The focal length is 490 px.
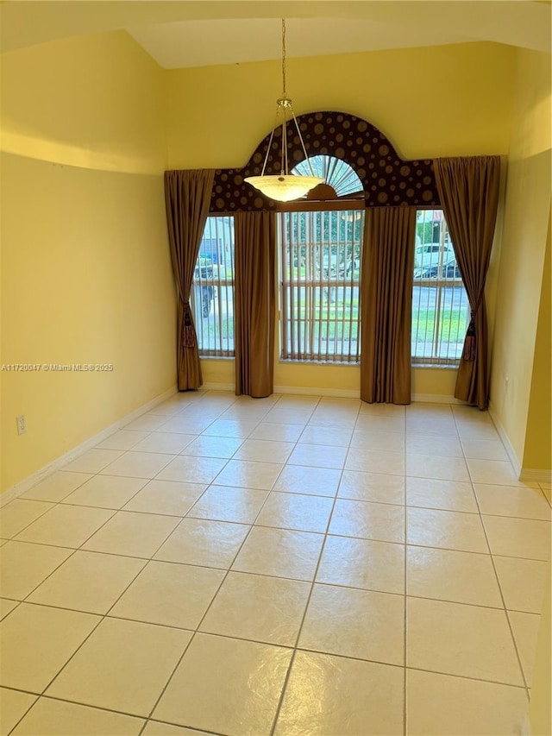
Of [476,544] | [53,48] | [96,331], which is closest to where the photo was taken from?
[476,544]

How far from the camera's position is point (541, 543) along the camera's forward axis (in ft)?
8.50

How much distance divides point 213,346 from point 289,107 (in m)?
2.57

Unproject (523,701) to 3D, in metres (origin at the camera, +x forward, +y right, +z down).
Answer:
(1.68, 0.85, 1.14)

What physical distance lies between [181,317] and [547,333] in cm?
361

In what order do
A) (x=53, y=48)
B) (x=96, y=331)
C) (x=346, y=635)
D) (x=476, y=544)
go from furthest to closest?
1. (x=96, y=331)
2. (x=53, y=48)
3. (x=476, y=544)
4. (x=346, y=635)

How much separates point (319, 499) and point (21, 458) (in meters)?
1.96

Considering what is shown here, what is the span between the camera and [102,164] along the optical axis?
3961 mm

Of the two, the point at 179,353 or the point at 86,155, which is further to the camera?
the point at 179,353

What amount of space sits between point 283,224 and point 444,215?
5.26 feet

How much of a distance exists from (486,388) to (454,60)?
3026 mm

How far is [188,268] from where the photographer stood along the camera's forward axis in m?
5.21

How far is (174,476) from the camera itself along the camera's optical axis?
3.42 m

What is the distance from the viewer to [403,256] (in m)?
4.73

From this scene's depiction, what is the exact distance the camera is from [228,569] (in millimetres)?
2395

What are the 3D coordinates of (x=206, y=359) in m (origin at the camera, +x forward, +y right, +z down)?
(5.59, -0.79, -0.10)

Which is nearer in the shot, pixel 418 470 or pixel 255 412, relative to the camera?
pixel 418 470

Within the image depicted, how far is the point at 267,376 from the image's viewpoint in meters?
5.34

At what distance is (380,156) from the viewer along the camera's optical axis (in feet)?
15.3

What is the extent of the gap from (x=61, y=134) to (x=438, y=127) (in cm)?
328

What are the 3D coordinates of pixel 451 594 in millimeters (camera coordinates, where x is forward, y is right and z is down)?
(2203, 791, 1018)

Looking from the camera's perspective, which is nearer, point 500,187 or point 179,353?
point 500,187

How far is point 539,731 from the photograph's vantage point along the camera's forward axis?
55.1 inches
